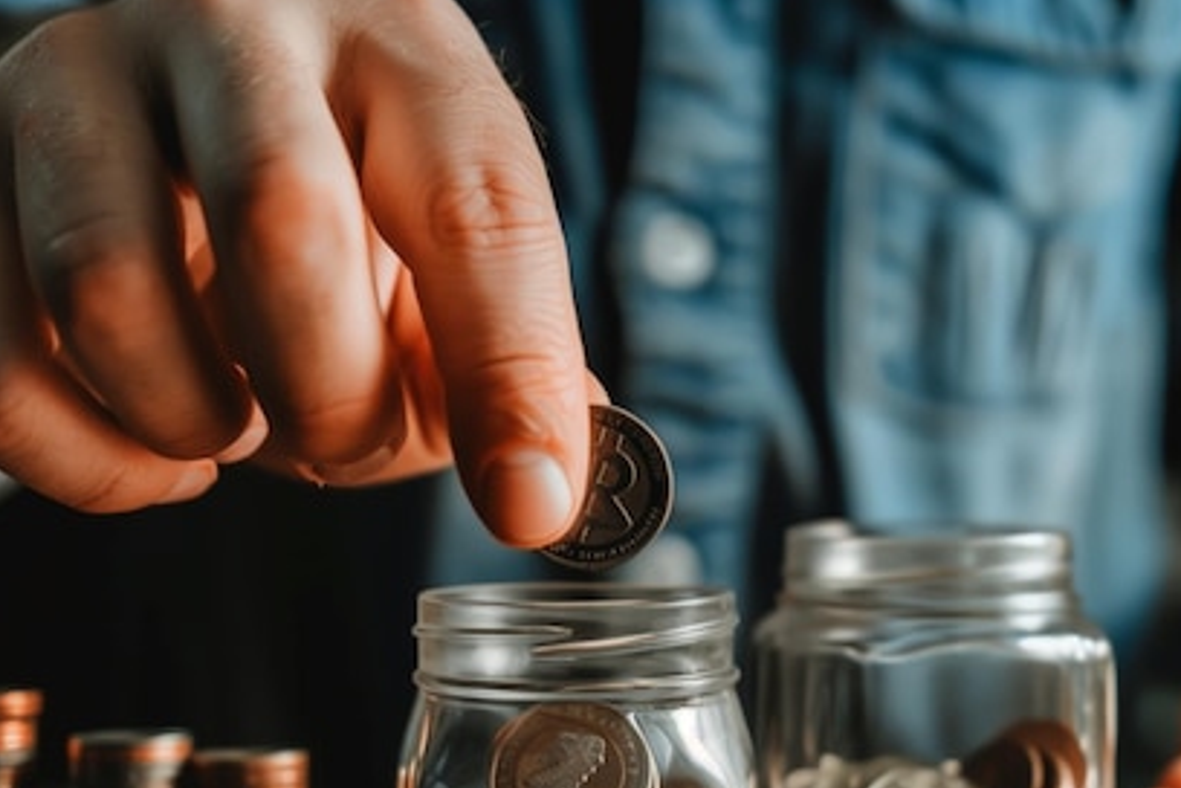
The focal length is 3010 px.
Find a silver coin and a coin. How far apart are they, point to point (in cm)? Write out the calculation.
Silver coin: pixel (617, 493), depth: about 45.1 cm
Coin: pixel (571, 780), depth: about 44.1 cm
Gap across the image: about 4.3 cm
Depth gap = 45.1 - 44.1 = 1.0 cm
Straight-line distance = sqrt(gap across the image^2 + depth gap^2) = sqrt(4.3^2 + 1.0^2) = 4.4 cm
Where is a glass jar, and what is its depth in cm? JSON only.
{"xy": [933, 777], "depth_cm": 48.8}
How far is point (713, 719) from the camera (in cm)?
46.7
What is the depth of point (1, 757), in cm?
49.3
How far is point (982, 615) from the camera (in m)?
0.50
